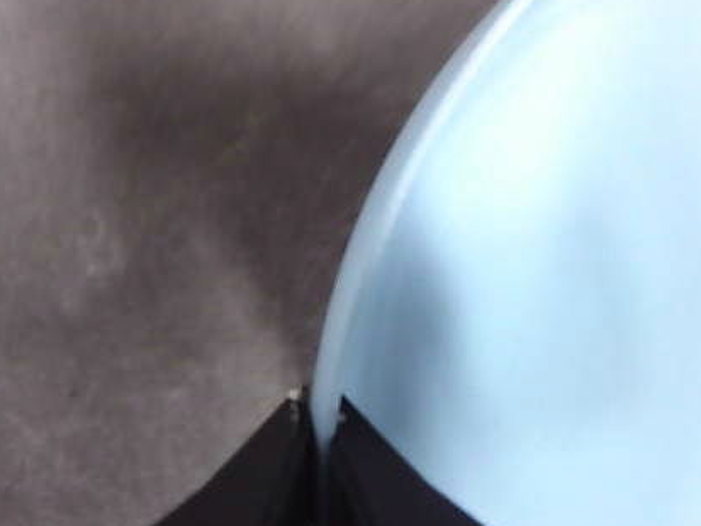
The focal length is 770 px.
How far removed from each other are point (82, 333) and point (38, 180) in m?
0.053

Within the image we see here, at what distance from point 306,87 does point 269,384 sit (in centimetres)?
10.2

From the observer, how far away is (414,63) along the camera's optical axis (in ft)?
0.888

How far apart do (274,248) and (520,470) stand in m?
0.111

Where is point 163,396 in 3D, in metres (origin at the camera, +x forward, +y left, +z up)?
(0.241, 0.059, -0.042)

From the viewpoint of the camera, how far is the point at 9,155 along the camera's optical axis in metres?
0.252

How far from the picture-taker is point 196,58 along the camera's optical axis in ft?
0.868

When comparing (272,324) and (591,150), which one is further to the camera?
(272,324)

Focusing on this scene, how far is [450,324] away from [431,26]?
5.88 inches

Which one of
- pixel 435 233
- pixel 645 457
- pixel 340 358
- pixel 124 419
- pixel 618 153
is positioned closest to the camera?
pixel 340 358

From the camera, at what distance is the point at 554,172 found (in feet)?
0.548

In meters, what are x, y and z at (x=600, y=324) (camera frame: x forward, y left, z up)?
(0.183, -0.058, -0.014)

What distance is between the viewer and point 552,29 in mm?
156

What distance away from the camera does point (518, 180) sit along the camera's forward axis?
162 mm

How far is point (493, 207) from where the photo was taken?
0.161 metres

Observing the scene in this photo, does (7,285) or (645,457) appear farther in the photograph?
(7,285)

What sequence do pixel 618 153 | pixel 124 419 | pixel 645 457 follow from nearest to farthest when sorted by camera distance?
pixel 618 153 < pixel 645 457 < pixel 124 419

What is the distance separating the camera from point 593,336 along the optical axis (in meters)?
0.183

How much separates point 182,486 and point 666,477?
138mm

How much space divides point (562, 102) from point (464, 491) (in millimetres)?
85

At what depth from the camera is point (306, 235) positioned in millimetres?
254

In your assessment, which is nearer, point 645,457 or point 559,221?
point 559,221

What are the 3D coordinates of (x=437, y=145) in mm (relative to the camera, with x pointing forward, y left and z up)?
(148, -16, 22)
